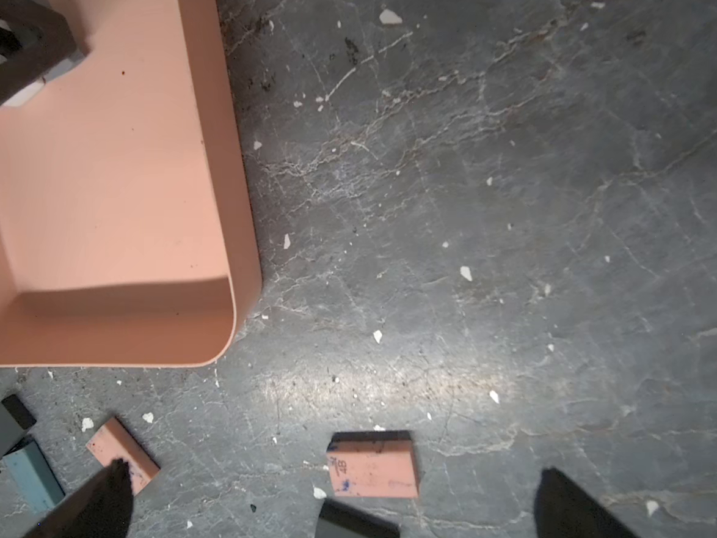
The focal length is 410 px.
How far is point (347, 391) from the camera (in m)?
0.214
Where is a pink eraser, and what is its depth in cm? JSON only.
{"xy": [112, 444], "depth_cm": 25.6}
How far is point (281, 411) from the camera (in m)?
0.228
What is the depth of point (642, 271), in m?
0.167
